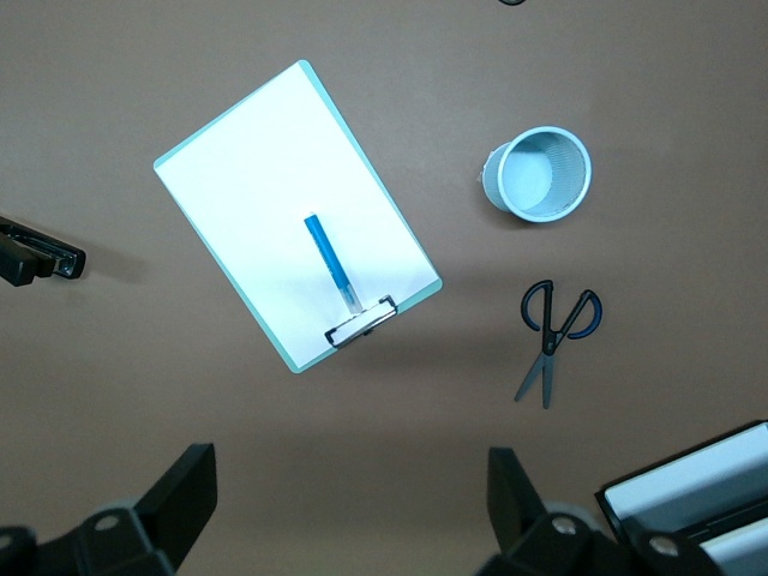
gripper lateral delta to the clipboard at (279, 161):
11.2 cm to the left
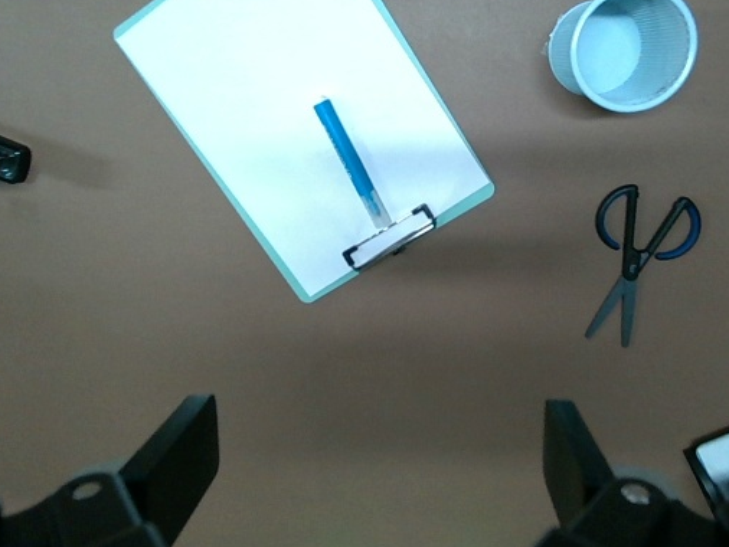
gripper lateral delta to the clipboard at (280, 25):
11.2 cm to the left
